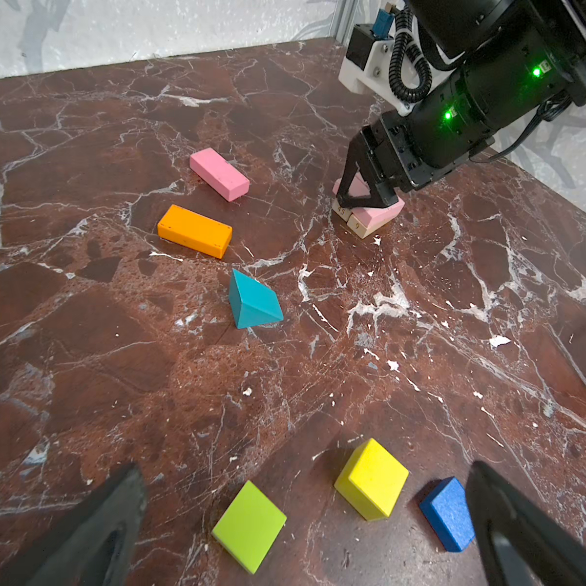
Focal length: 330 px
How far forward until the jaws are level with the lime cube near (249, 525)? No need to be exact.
0.05 m
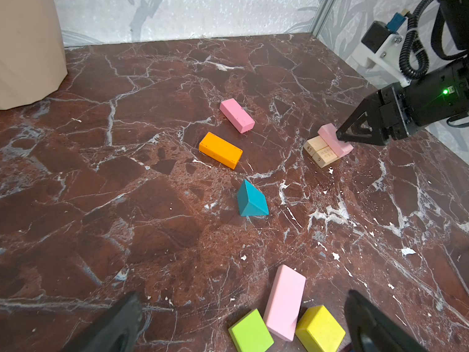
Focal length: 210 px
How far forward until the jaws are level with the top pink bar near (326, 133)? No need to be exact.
0.30 m
